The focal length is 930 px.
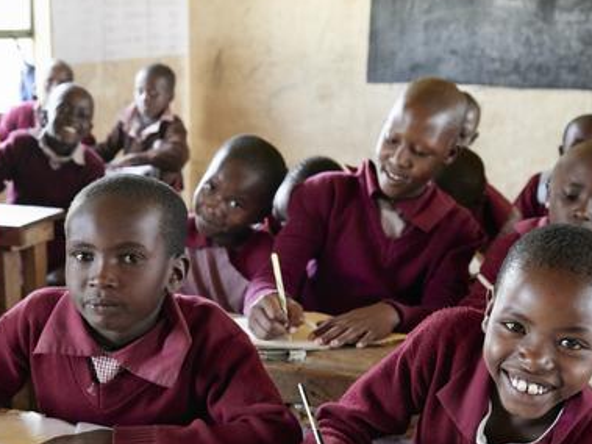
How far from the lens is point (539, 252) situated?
4.19 ft

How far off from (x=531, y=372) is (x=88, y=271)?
688 mm

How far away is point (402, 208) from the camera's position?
7.69 ft

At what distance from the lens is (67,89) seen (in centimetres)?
409

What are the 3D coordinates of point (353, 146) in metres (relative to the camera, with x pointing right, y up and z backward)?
(0.44, 0.57, -7.07)

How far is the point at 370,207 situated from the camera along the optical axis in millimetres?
2365

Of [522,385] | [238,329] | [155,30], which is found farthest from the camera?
[155,30]

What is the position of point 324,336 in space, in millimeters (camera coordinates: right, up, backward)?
(58, -241, -1941)

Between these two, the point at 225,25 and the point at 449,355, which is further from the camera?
the point at 225,25

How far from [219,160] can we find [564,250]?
4.72 ft

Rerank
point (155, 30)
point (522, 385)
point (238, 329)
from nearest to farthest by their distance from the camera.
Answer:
point (522, 385), point (238, 329), point (155, 30)

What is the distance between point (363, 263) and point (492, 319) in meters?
1.06

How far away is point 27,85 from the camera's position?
5.41 m

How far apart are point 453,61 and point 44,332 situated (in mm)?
5539

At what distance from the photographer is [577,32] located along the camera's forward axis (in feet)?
20.6

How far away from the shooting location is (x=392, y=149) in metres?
2.32

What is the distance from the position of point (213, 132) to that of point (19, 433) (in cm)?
618

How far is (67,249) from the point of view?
1483 mm

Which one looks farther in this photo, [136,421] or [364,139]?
[364,139]

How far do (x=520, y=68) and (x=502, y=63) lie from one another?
5.1 inches

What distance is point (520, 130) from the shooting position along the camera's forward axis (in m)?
6.54

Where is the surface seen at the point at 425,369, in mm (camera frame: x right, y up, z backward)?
(196, -223, -1409)

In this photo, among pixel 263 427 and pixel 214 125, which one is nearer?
pixel 263 427
